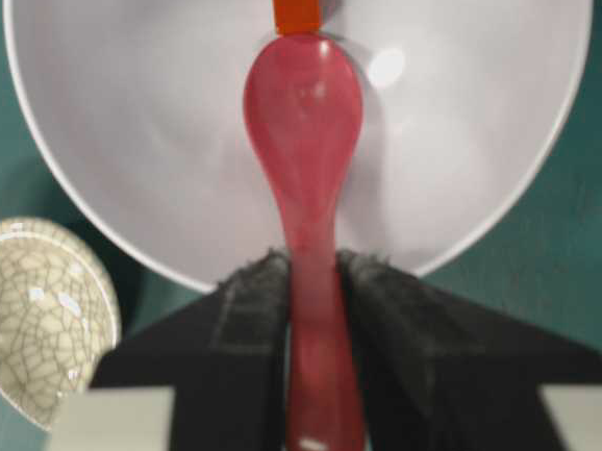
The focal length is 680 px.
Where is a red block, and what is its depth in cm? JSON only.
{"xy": [297, 6], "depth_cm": 21.9}
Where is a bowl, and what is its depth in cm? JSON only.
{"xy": [124, 128], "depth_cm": 21.7}
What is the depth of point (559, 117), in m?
0.177
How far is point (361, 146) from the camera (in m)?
0.233
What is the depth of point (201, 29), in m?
0.232
